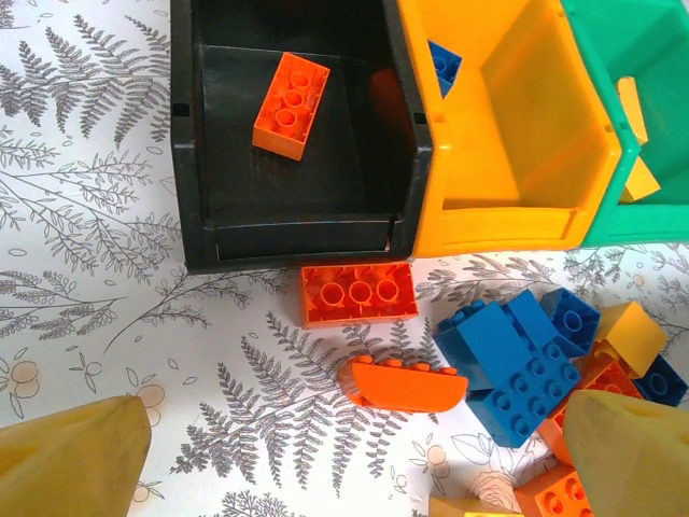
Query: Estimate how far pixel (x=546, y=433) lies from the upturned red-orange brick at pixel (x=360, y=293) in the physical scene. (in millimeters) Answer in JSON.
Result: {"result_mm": 138}
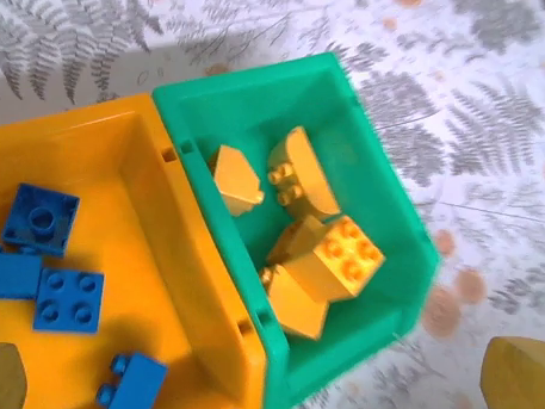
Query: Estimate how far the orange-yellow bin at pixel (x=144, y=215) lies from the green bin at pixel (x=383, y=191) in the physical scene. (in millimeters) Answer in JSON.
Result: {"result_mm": 140}
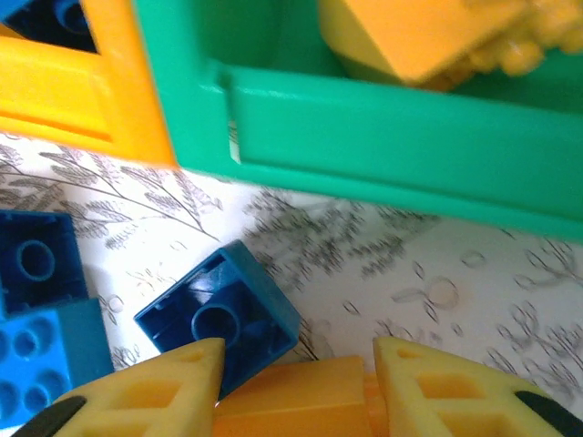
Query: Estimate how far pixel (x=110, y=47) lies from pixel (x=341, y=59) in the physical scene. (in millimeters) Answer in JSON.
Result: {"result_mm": 64}
